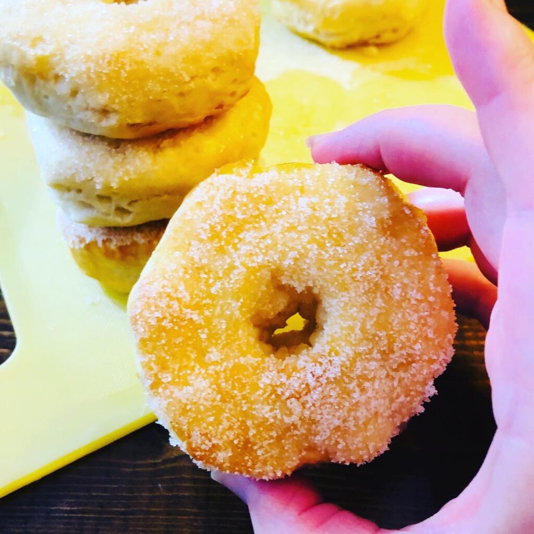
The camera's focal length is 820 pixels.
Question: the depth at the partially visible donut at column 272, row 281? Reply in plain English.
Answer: The distance from the camera to the partially visible donut at column 272, row 281 comes out to 20.2 cm.

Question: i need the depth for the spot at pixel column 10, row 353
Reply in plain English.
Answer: The distance between the lens and the spot at pixel column 10, row 353 is 26.4 cm.

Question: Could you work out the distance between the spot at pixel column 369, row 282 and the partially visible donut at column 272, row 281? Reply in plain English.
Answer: The direct distance between the spot at pixel column 369, row 282 and the partially visible donut at column 272, row 281 works out to 2.4 cm.

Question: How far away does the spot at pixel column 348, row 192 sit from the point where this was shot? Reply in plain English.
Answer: The photo places the spot at pixel column 348, row 192 at a depth of 20.4 cm.

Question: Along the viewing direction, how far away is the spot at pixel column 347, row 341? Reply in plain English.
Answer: From the viewpoint of this photo, the spot at pixel column 347, row 341 is 19.6 cm away.

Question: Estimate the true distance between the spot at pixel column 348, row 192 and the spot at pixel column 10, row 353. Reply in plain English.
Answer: Going straight from the spot at pixel column 348, row 192 to the spot at pixel column 10, row 353 covers 12.8 cm.

